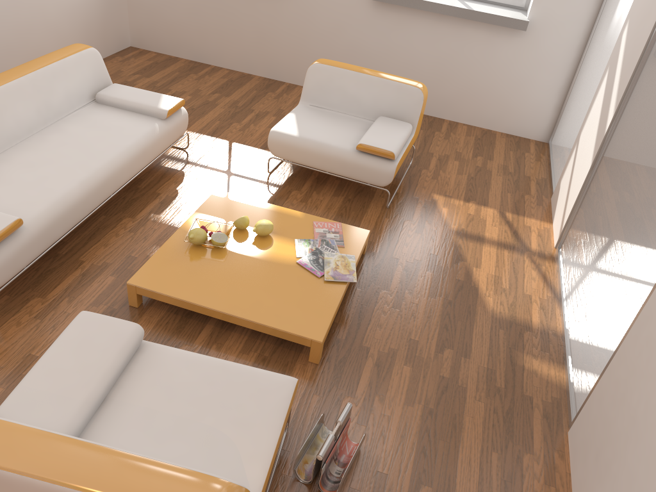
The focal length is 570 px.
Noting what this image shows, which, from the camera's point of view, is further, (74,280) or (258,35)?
(258,35)

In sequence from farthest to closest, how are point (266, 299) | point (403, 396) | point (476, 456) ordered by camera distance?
point (266, 299), point (403, 396), point (476, 456)

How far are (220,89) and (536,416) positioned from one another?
3.98m

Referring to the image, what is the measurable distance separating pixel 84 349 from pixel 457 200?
2.87m

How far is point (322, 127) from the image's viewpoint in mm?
4011

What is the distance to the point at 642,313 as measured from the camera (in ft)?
6.90

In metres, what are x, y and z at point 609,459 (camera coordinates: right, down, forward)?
(1.01, 0.77, 2.04)

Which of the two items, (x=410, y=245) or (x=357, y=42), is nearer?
(x=410, y=245)

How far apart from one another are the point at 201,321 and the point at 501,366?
1511mm

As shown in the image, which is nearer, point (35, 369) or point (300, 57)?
point (35, 369)

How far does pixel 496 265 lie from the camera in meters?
3.53

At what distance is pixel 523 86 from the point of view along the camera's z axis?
502 centimetres

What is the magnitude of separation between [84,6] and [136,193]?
8.03ft

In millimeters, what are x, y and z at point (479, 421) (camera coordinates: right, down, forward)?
(676, 785, 2535)

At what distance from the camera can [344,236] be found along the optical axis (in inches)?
130

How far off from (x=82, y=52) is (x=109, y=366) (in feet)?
8.68

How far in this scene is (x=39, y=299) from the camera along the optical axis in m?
2.80

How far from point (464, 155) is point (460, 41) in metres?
1.05

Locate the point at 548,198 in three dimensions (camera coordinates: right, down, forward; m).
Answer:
(1.68, -0.37, 4.35)

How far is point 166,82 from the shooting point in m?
5.24

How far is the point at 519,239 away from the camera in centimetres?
382

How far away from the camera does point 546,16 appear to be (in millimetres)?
4675

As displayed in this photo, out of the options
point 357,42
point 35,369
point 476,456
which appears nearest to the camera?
point 35,369
